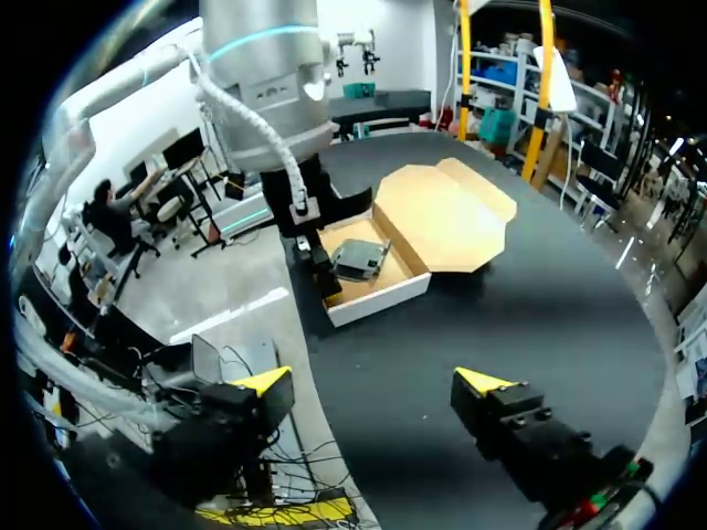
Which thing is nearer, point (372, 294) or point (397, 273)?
point (372, 294)

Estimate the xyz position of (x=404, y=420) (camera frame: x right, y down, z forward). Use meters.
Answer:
(0.041, 0.157, 0.230)

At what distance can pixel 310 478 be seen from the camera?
64.4 cm

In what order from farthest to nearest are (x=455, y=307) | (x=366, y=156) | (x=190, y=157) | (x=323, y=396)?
(x=190, y=157)
(x=366, y=156)
(x=455, y=307)
(x=323, y=396)

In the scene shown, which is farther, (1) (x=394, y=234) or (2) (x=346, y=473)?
(2) (x=346, y=473)

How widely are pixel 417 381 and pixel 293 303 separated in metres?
1.12

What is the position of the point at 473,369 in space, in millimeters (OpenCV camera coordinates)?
(132, 109, 258)

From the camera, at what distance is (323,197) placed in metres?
0.21

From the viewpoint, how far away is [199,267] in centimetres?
153.2

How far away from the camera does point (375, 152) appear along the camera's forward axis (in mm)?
661

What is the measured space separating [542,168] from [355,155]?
7.349 feet

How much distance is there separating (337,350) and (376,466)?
0.16 meters

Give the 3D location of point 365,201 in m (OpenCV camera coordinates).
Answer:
(-0.005, -0.092, 0.248)

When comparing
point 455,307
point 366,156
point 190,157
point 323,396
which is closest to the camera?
point 323,396

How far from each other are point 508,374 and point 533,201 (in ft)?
1.58

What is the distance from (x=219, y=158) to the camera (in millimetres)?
2206

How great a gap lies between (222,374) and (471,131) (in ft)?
11.05

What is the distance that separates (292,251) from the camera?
411mm

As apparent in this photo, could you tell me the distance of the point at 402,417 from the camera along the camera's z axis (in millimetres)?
232

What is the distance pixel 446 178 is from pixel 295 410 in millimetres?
1027

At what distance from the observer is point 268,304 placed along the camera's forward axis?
4.160ft

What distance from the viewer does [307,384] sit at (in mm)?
964

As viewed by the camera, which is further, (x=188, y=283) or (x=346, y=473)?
(x=188, y=283)
